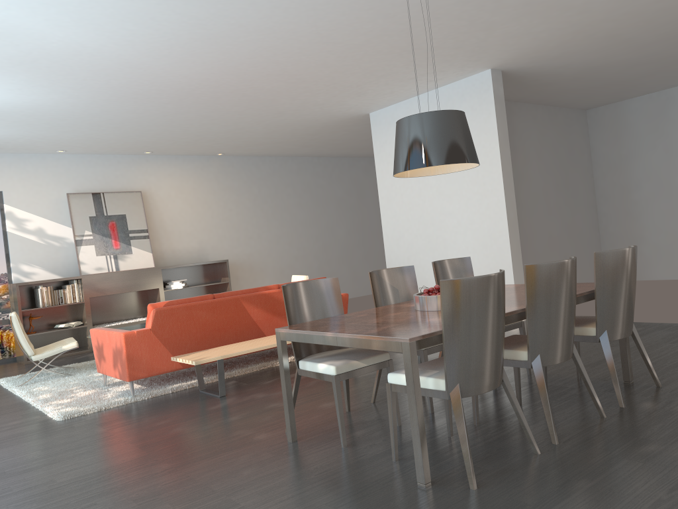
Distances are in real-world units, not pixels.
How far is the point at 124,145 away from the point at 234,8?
5331 mm

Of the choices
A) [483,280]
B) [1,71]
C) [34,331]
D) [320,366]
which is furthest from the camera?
[34,331]

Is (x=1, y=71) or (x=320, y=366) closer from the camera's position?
(x=320, y=366)

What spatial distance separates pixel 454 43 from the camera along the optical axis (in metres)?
6.13

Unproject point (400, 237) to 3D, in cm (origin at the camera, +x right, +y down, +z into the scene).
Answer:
(92, -17, 871)

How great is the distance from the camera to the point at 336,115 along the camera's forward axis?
29.2 ft

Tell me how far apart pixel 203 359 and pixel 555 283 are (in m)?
2.99

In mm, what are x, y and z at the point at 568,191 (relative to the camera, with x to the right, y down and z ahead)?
(3972, -1006, 10166)

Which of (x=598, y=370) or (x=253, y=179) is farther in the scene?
(x=253, y=179)

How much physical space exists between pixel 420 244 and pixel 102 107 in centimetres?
454

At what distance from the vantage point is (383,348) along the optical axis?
2916 millimetres

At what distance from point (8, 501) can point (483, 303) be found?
2752 mm

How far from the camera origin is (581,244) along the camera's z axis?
10314mm

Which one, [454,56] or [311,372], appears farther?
[454,56]

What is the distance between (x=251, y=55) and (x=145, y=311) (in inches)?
205

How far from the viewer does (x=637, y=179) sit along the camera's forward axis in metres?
10.2

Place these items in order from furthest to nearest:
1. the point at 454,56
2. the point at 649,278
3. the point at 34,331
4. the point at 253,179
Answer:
the point at 253,179 → the point at 649,278 → the point at 34,331 → the point at 454,56

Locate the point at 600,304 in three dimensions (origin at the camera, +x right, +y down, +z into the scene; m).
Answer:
(1.66, 0.35, 3.73)

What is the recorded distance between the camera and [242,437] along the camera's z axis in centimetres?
387

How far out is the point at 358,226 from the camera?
1332 cm

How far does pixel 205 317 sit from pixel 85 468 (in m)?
2.17

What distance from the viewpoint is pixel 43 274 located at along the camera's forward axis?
9176mm

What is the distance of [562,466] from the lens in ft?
9.35
